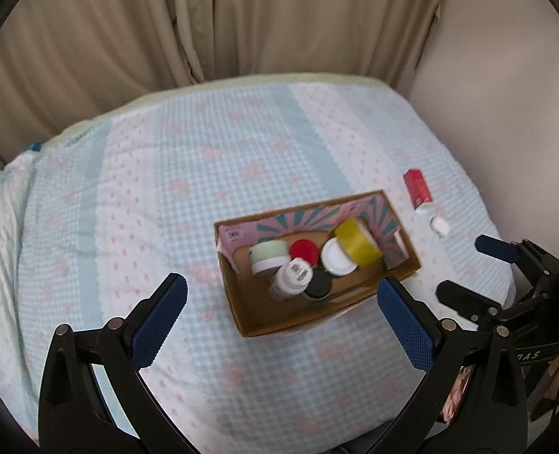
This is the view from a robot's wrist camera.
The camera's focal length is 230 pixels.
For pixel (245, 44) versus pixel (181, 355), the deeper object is pixel (245, 44).
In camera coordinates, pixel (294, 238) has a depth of 444 mm.
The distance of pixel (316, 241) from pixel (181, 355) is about 342 mm.
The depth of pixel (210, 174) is 518 mm.
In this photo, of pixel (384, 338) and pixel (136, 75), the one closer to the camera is pixel (384, 338).
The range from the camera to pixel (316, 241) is 448 mm.
